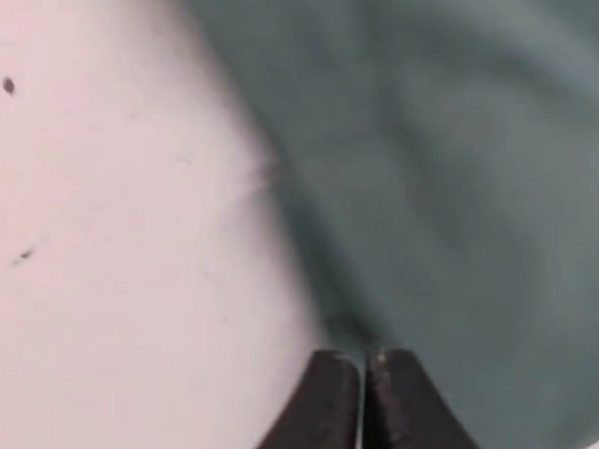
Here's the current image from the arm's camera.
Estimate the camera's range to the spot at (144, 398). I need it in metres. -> Looks like 0.27 m.
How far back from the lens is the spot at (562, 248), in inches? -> It's about 10 in away.
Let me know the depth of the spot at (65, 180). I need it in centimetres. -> Maybe 26 cm.
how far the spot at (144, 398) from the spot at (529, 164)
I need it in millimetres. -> approx 131 mm
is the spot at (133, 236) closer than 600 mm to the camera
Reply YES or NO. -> YES
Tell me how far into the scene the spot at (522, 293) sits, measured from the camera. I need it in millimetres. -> Looks like 266 mm.
